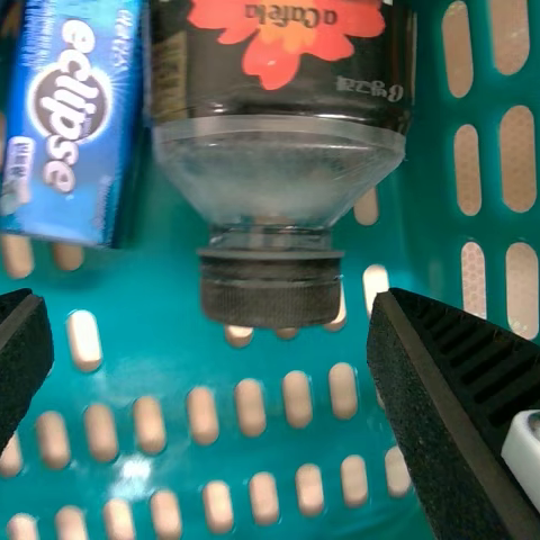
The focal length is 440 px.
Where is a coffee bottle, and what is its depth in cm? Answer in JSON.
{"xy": [281, 169], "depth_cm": 9.6}
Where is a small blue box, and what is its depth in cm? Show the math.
Position in the image: (66, 111)
Edge pixels: (7, 114), (142, 125)
Apparent size = √((142 - 7)² + (125 - 114)²) = 135 px
Real size ≈ 3.9 cm
Depth = focal length × real size / apparent size = 440 × 3.9 / 135 = 12.7 cm
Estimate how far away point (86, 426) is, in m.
0.161
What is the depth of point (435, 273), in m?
0.149
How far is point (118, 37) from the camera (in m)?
0.128
